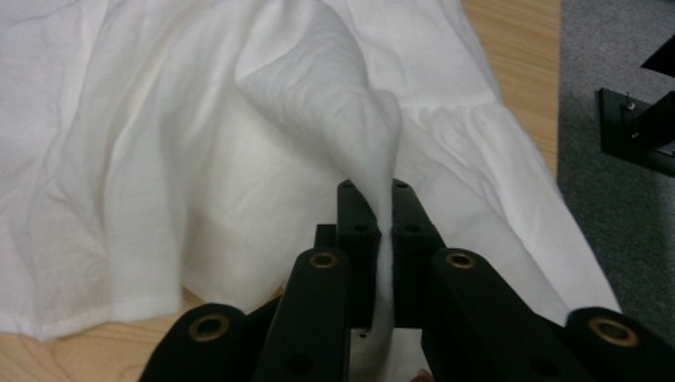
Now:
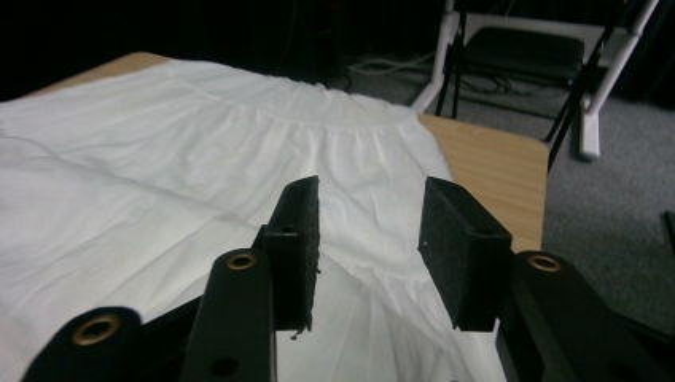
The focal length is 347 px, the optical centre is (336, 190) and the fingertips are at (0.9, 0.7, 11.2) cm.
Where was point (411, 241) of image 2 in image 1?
[410, 58]
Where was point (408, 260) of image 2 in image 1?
[409, 84]
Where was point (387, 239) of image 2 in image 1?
[376, 57]
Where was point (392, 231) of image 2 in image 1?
[380, 44]
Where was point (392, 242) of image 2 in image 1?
[383, 61]
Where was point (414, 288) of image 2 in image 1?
[421, 117]
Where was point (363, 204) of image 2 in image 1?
[336, 10]
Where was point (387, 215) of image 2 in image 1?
[373, 27]
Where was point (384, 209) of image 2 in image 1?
[366, 18]
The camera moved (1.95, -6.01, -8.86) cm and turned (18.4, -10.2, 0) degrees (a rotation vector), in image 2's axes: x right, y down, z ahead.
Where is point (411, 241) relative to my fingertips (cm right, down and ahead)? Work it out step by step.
Same point in image 1: (410, 58)
Lens distortion: small
Corrected for the turn = (410, 58) rotated by (-18.4, 10.2, 0) degrees = (471, 172)
Parallax in y = 172 - 241 = -69 px
Pixels from centre = 172 - 190 = -18 px
Depth = (focal length · move down - pixels from centre · move ahead) / parallax = (347 · (-6.01) - (-18) · (-8.86)) / (-69) = (-2085.47 - 159.48) / (-69) = -2244.95 / (-69) = 32.5 cm
Right of the camera = (x - centre x) · depth / focal length = (411 - 336) · 32.5 / 347 = 7.0 cm
Down from the camera = (y - centre y) · depth / focal length = (241 - 190) · 32.5 / 347 = 4.8 cm
From the fingertips = (right, down, depth) - fingertips = (7.0, 4.8, 32.5) - (0.9, 0.7, 11.2) = (6.1, 4.1, 21.3) cm
If I closed now, would that point be between the fingertips? no
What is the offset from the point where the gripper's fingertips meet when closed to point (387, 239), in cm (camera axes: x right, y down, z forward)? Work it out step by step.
Same point in image 1: (376, 57)
Lens distortion: small
Corrected for the turn = (376, 57) rotated by (-18.4, 10.2, 0) degrees = (436, 172)
Parallax in y = 172 - 239 = -67 px
Pixels from centre = 172 - 190 = -18 px
Depth = (focal length · move down - pixels from centre · move ahead) / parallax = (347 · (-6.01) - (-18) · (-8.86)) / (-67) = (-2085.47 - 159.48) / (-67) = -2244.95 / (-67) = 33.5 cm
Right of the camera = (x - centre x) · depth / focal length = (387 - 336) · 33.5 / 347 = 4.9 cm
Down from the camera = (y - centre y) · depth / focal length = (239 - 190) · 33.5 / 347 = 4.7 cm
From the fingertips = (right, down, depth) - fingertips = (4.9, 4.7, 33.5) - (0.9, 0.7, 11.2) = (4.0, 4.0, 22.3) cm
If I closed now, would that point be between the fingertips? no
